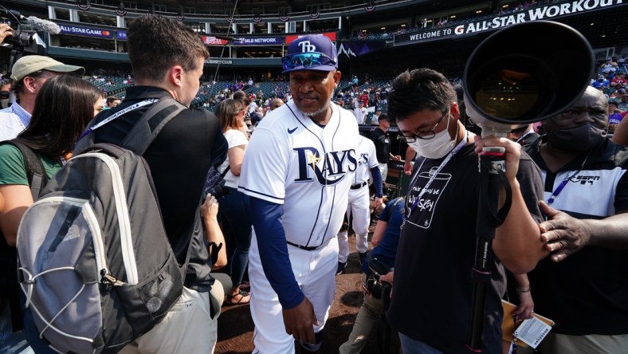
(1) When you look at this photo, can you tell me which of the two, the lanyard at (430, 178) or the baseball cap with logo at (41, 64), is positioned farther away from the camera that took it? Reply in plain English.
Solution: The more distant is the baseball cap with logo.
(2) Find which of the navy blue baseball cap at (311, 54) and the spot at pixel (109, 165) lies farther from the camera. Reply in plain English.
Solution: It's the navy blue baseball cap at (311, 54).
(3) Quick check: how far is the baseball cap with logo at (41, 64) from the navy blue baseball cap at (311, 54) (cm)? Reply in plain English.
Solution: Roughly 103.2 centimeters in a straight line.
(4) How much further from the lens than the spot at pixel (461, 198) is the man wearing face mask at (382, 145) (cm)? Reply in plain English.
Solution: Just about 273.8 centimeters.
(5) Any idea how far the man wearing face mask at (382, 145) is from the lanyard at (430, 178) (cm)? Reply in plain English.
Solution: Close to 265.8 centimeters.
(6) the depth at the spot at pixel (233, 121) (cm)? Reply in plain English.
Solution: I'd say 210.4 centimeters.
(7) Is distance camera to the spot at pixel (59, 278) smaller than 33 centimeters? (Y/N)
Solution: N
